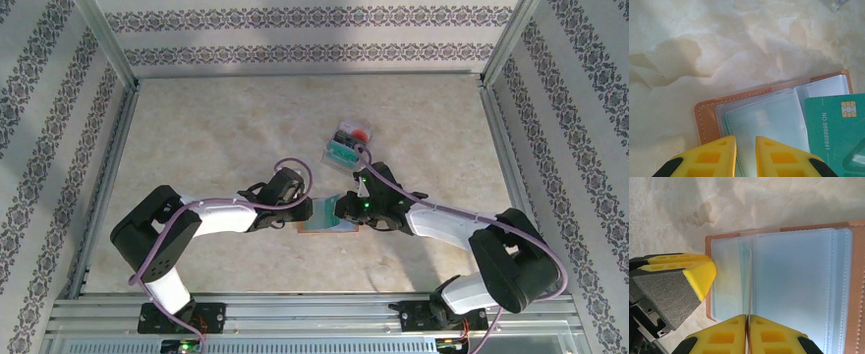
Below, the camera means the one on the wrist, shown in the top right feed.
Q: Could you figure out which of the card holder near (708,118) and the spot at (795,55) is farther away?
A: spot at (795,55)
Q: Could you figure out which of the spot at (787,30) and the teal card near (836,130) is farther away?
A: spot at (787,30)
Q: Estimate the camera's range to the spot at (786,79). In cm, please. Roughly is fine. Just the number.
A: 12
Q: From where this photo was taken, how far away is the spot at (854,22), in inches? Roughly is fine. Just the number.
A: 7
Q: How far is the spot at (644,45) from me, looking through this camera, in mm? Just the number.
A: 81
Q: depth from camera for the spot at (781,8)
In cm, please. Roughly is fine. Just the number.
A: 12
